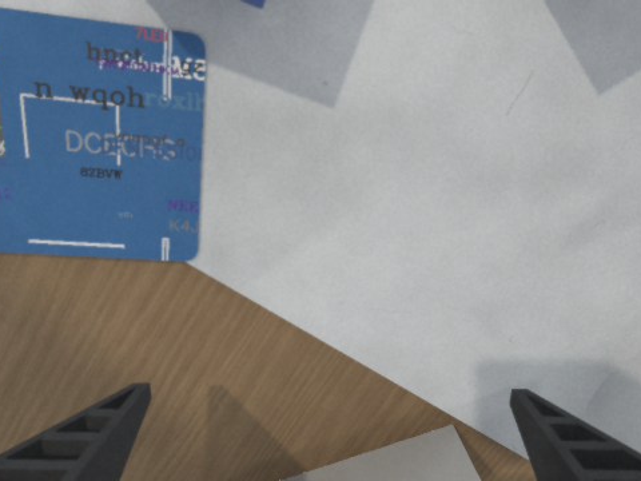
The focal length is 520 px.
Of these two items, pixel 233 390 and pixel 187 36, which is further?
pixel 233 390

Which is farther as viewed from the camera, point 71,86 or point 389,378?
point 389,378

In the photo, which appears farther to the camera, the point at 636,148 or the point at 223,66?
the point at 636,148

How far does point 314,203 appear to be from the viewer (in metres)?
0.13

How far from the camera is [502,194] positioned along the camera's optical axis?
5.37 inches

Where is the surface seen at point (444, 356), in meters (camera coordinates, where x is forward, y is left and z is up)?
(0.156, -0.038, -0.035)

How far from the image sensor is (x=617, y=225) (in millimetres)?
146

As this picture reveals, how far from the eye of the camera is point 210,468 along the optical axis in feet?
0.54

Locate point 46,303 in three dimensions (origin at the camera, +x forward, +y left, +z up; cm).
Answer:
(13.3, 7.0, -1.6)

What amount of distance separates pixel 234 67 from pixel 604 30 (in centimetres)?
8.8

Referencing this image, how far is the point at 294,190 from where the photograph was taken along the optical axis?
0.13 metres

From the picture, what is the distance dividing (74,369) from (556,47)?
0.15m

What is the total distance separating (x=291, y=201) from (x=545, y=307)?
0.08m

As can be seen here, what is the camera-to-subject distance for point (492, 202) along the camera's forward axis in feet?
0.45

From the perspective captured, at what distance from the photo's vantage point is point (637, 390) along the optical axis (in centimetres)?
15.8

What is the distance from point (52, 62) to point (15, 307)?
0.06 m

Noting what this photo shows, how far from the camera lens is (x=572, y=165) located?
0.445ft

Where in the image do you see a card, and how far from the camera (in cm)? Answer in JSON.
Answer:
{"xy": [47, 134], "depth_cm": 11.4}
